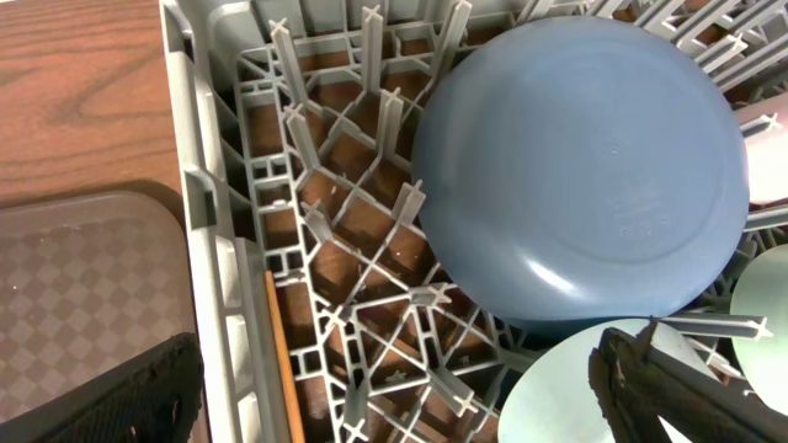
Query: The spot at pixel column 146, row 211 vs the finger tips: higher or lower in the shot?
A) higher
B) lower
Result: A
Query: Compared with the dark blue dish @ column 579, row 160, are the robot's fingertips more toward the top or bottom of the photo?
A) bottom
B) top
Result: A
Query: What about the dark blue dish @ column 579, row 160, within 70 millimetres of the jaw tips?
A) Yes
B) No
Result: B
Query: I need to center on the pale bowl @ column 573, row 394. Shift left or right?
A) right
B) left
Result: A
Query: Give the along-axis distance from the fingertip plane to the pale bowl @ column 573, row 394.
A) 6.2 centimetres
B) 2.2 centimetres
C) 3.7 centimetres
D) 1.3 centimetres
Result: A
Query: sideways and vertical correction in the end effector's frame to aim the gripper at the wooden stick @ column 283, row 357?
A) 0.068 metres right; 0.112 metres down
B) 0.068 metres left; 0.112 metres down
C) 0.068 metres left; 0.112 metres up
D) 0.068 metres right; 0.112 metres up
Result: B
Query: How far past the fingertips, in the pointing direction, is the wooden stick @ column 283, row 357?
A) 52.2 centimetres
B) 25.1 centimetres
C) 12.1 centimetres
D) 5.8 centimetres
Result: C
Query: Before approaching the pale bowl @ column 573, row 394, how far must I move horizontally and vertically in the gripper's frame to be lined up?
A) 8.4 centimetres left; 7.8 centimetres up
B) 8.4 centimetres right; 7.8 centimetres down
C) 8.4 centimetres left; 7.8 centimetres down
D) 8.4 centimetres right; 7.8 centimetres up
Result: B
